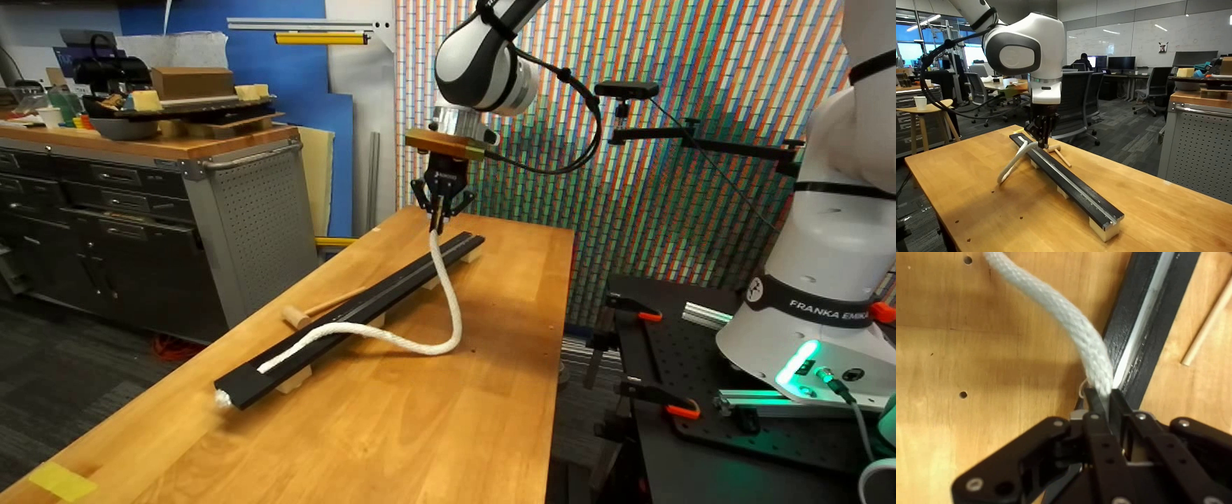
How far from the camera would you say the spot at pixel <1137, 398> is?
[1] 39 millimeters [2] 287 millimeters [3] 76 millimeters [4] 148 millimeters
[2] 287 millimeters
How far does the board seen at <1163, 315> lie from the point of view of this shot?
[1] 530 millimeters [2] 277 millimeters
[2] 277 millimeters
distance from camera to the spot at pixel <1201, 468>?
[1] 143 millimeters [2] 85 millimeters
[2] 85 millimeters
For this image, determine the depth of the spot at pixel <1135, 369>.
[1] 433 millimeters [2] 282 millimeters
[2] 282 millimeters
